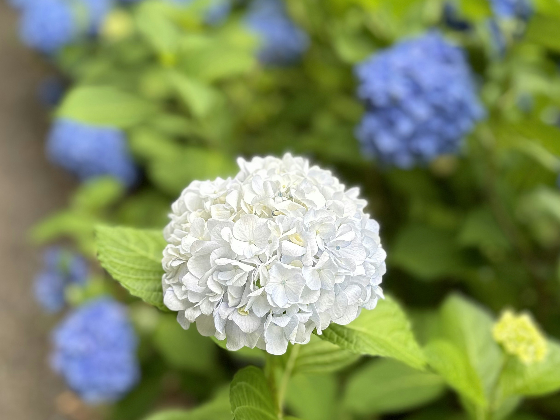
Taking depth into account, what's the distance between the green leaf located at x=379, y=335 and the blurred green leaf located at x=472, y=338? In millimeters, please. Leave out the unit. Answer: 205
Let me know the depth of the green leaf located at x=379, y=335. In millimeters, please. Leave out the unit. Answer: 580
